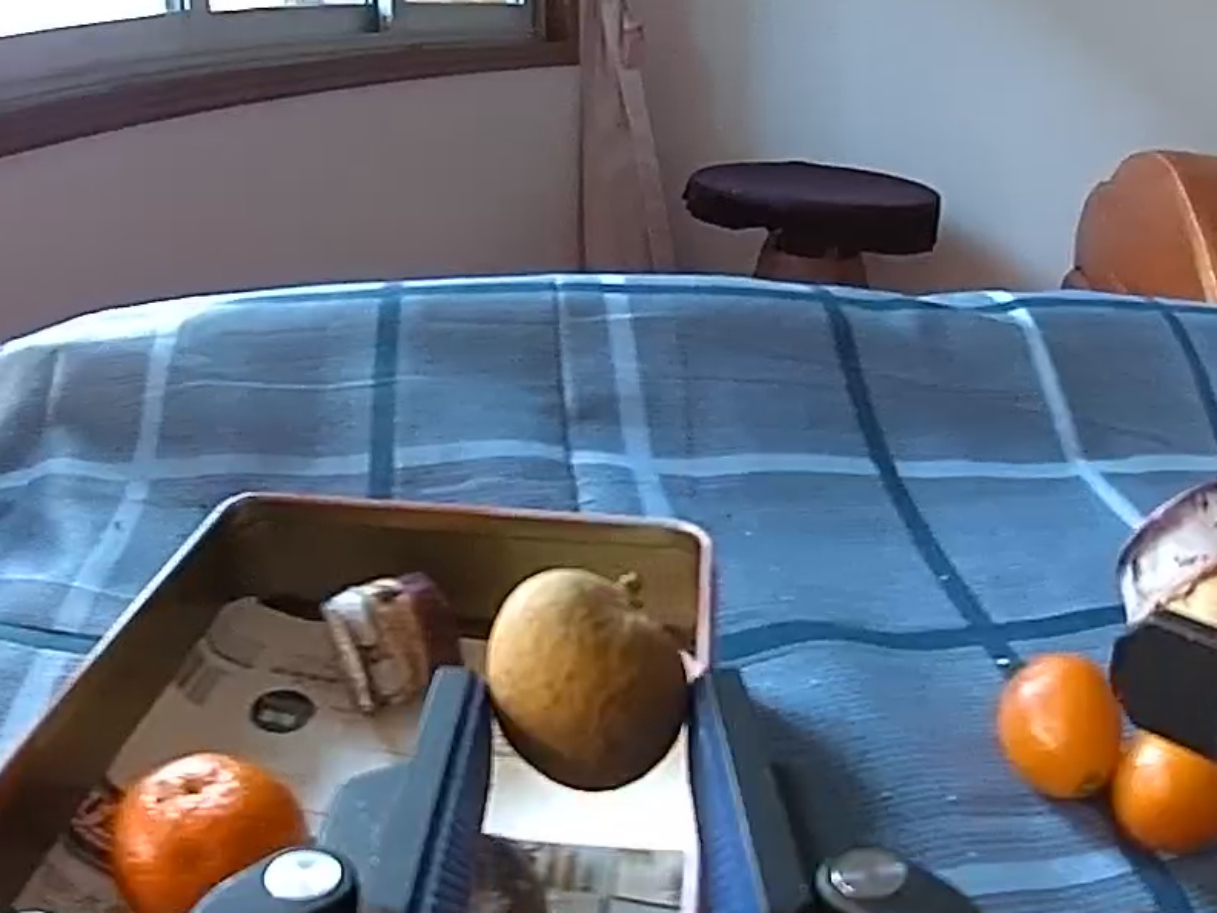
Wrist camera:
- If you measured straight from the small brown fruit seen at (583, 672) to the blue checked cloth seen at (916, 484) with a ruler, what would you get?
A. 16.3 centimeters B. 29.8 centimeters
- B. 29.8 centimeters
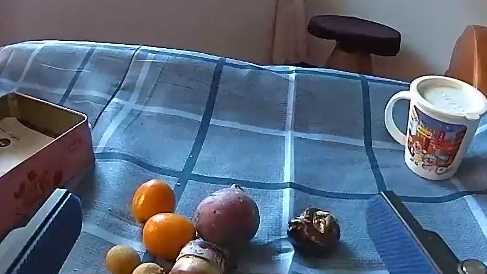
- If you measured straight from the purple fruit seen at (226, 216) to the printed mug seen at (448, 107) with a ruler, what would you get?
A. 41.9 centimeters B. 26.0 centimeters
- B. 26.0 centimeters
